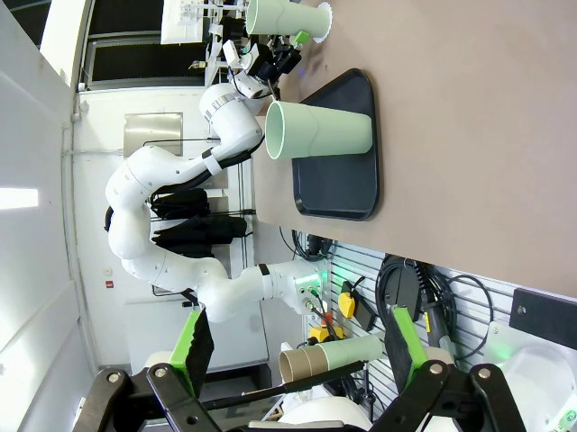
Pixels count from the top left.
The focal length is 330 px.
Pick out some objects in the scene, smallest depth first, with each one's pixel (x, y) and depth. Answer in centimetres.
- light green cup: [292, 130], 43.5 cm
- light green cup: [274, 17], 53.5 cm
- black tray: [344, 186], 59.9 cm
- light green cup: [370, 347], 75.0 cm

